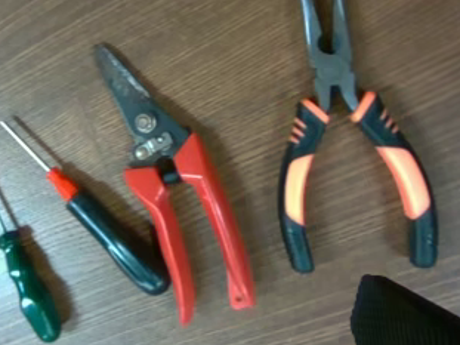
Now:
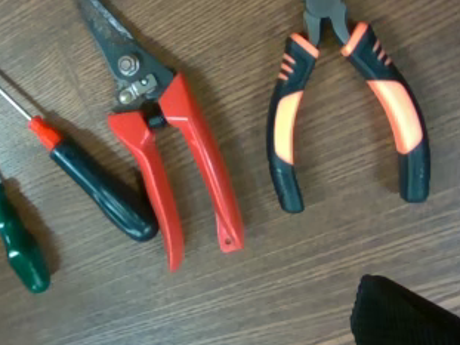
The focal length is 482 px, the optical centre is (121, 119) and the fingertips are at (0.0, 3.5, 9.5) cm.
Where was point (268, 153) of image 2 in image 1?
[279, 212]
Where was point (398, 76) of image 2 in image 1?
[405, 143]
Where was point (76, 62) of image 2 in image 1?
[94, 117]
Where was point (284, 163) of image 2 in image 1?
[295, 223]
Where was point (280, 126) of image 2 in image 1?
[291, 187]
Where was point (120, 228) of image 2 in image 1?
[132, 280]
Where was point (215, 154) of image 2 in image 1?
[227, 211]
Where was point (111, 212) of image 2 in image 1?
[124, 264]
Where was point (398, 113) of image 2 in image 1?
[405, 178]
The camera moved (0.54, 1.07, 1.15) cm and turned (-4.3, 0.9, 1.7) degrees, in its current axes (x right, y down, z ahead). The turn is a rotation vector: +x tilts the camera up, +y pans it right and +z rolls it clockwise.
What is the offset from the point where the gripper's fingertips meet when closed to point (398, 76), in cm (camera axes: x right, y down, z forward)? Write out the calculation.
Match in image 1: (405, 143)
Lens distortion: small
With the camera's turn undone = (405, 143) rotated by (4.3, -0.9, -1.7) degrees = (395, 99)
Parallax in y = 99 − 76 = 23 px
Pixels from centre = 99 − 119 = -20 px
Depth = (focal length × move down − pixels from centre × move ahead) ÷ parallax = (482 × 1.07 − (-20) × 1.15) ÷ 23 = (515.74 − (-23)) ÷ 23 = 538.74 ÷ 23 = 23.4 cm
Right of the camera ≈ 13.6 cm
Down from the camera ≈ -2.1 cm
From the fingertips = (right, down, depth) − fingertips = (13.6, -2.1, 23.4) − (0.0, 3.5, 9.5) = (13.6, -5.6, 13.9) cm
Between the fingers? no
